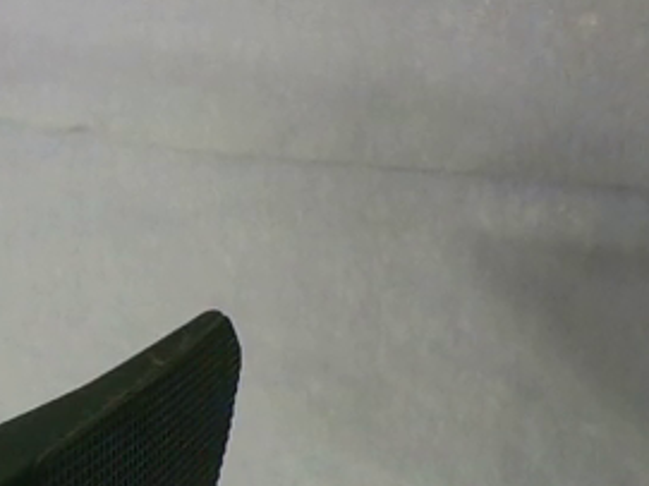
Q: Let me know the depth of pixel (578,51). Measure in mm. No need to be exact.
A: 169
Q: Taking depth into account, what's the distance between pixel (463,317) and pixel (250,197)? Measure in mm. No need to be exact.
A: 57
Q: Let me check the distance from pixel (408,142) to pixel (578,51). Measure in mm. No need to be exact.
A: 41
